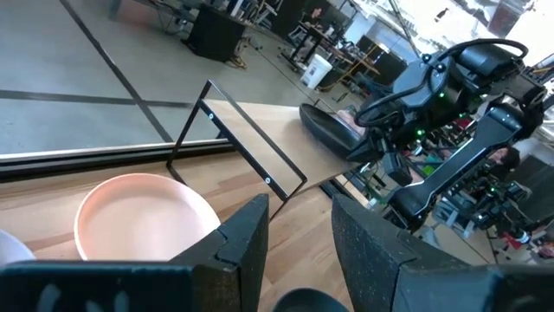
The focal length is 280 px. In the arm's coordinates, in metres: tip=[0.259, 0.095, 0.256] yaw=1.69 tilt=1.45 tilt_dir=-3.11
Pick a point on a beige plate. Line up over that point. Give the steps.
Beige plate: pixel (143, 217)
Spot straight below the gripper: below the picture
Offset right in the picture ≈ -0.060 m
Offset up in the picture ≈ 0.211 m
Picture right, in the arm's axes = (cos(yaw), sin(yaw)) = (cos(1.69), sin(1.69)) = (-0.119, 0.993)
Picture up, in the arm's axes = (-sin(yaw), cos(yaw)) = (-0.993, -0.119)
Move = offset right × picture right + offset up × picture up = -0.060 × (-0.119, 0.993) + 0.211 × (-0.993, -0.119) = (-0.202, -0.085) m
New position = tip + move = (0.259, 0.095) + (-0.202, -0.085) = (0.057, 0.010) m
Distance to move = √((-0.202)² + (-0.085)²) = 0.219 m
Lined up before moving (within 0.02 m)? 0.219 ≥ 0.02, so no
